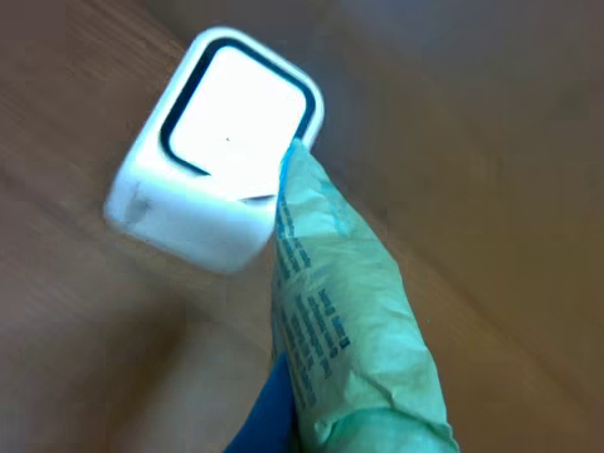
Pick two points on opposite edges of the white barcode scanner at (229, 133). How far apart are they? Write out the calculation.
Actual size: about 14.2 cm
Edges: (170, 252), (271, 50)
Size in pixels = sqrt((271 - 170)^2 + (252 - 50)^2) = 226 px
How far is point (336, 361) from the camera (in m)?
0.07
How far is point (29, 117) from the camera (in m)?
0.25
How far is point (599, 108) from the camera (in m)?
0.24
